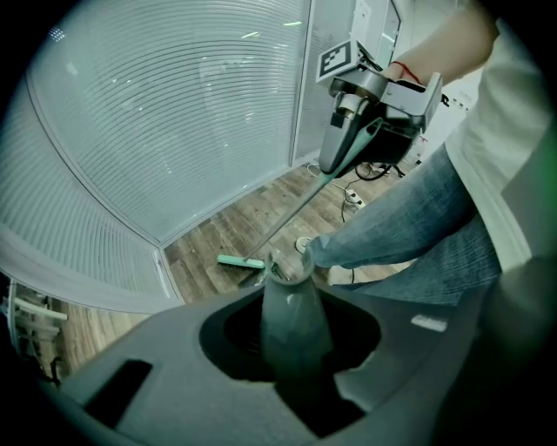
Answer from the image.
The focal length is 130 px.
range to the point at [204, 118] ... 47.5cm
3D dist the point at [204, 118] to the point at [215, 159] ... 23.9cm
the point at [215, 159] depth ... 67.4cm
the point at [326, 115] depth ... 102.8cm
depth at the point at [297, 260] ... 74.6cm
